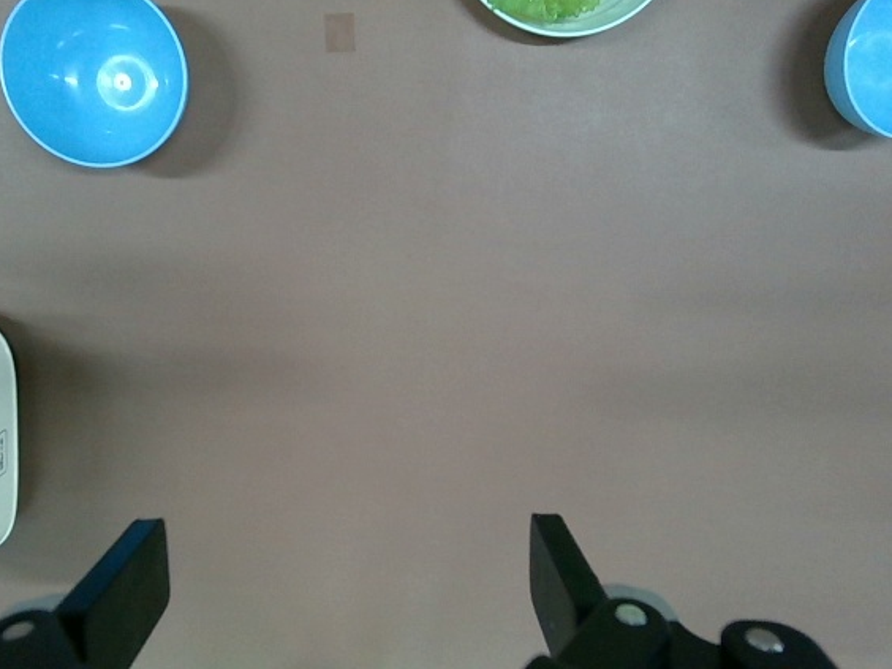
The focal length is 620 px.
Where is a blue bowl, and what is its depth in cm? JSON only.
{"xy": [92, 59], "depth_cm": 48.3}
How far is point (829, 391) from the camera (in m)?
0.586
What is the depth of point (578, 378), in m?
0.571
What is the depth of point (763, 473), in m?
0.601
